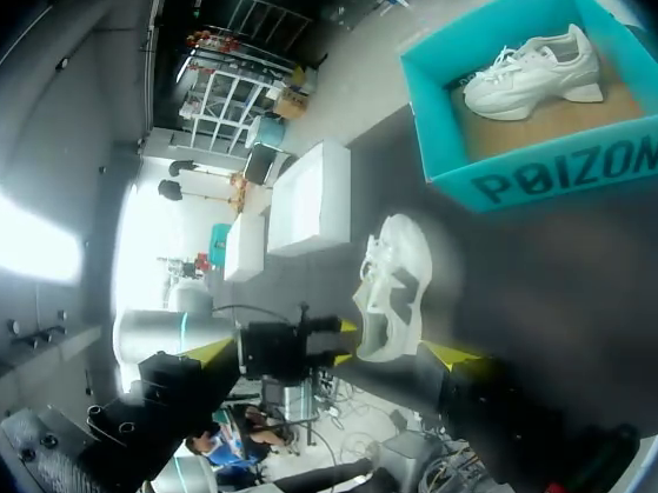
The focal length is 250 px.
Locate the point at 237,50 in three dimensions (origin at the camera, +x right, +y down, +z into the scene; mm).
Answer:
(-1197, -2582, 2329)

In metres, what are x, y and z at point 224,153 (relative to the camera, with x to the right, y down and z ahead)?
(-2.141, -1.914, 4.524)

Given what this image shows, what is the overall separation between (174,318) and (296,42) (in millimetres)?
5196

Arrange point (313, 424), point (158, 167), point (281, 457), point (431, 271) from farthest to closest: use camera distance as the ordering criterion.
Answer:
point (158, 167) > point (281, 457) > point (313, 424) > point (431, 271)

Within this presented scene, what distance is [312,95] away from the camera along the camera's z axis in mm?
2962

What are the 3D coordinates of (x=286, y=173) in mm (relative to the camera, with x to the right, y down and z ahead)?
(-157, -271, 888)

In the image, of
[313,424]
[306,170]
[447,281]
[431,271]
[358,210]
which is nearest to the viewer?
[447,281]

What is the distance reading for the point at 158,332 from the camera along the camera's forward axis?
262mm

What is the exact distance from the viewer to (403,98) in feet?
5.207

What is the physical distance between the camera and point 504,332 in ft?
0.995

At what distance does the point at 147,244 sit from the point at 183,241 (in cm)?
70.2

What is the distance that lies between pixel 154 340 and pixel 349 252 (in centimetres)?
51.5

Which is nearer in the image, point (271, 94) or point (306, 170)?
point (306, 170)

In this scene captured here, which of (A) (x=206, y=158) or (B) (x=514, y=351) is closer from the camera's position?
(B) (x=514, y=351)

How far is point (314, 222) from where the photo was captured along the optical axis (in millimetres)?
844

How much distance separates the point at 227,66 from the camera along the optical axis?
2.312m

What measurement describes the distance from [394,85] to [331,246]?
5.593ft

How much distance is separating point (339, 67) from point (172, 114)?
147.29 inches

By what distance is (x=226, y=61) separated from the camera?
2226 millimetres

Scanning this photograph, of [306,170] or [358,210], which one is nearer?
[358,210]

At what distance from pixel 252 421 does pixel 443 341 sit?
102.37 inches

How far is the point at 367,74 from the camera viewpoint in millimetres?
1986

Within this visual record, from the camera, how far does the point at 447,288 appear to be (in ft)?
1.345
